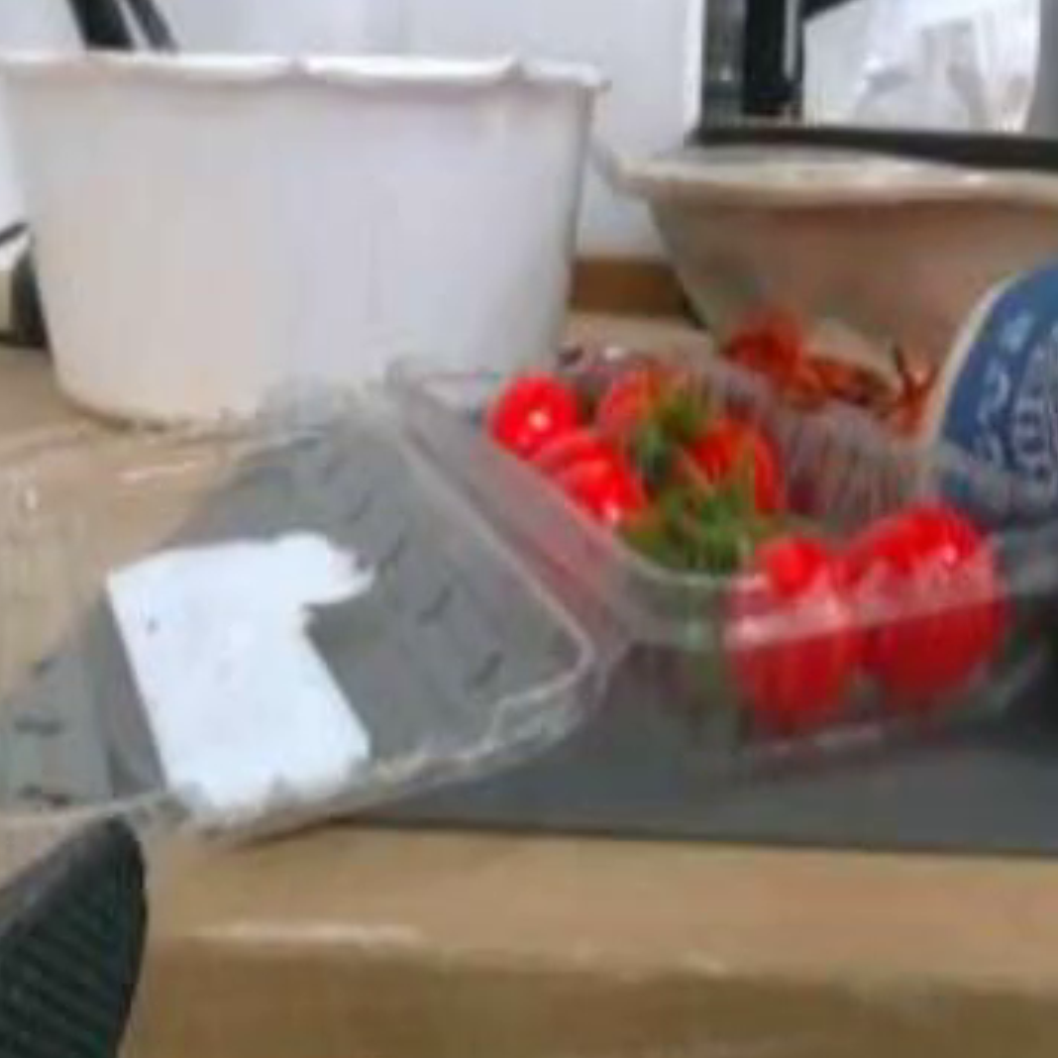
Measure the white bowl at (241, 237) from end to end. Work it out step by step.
Physical size: about 17.8 cm
Opposite edges: (34, 237), (572, 237)
Apparent size = 572 - 34 = 538 px
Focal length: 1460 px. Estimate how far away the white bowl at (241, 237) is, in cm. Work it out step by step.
Depth = focal length * physical size / apparent size = 1460 * 17.8 / 538 = 48.3 cm
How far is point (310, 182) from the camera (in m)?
0.442
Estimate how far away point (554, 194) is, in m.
0.497
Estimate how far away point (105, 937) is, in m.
0.108
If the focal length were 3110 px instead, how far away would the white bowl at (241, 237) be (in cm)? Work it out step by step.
Depth = focal length * physical size / apparent size = 3110 * 17.8 / 538 = 102.9 cm
